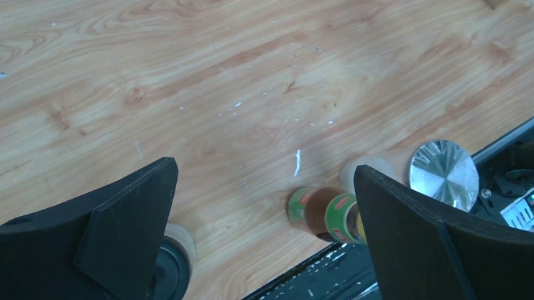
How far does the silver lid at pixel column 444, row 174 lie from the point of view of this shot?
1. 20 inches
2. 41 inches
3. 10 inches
3
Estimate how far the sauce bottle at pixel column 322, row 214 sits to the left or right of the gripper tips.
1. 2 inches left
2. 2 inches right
2
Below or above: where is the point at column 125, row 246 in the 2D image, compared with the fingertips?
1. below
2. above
1
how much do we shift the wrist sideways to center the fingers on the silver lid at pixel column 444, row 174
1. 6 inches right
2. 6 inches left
1
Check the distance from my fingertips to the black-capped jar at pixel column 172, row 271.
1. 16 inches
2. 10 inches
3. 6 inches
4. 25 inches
3
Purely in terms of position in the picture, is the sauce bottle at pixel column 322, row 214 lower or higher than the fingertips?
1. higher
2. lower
2
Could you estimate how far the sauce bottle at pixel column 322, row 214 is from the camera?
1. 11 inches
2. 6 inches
1
